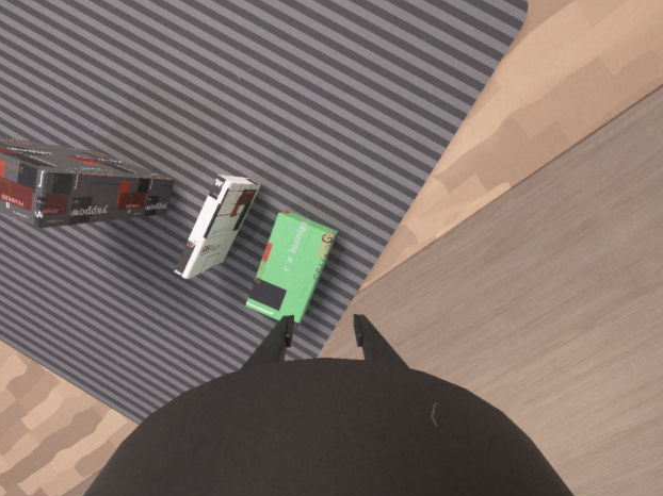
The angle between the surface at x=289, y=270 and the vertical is 90°.
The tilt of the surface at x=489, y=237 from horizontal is 0°.
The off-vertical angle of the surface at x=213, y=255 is 0°.
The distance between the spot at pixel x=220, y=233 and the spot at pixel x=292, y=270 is 52mm.
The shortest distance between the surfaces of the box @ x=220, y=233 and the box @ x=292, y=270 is 25mm.
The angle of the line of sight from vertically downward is 12°.
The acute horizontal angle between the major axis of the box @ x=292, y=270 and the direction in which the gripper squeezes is 68°.
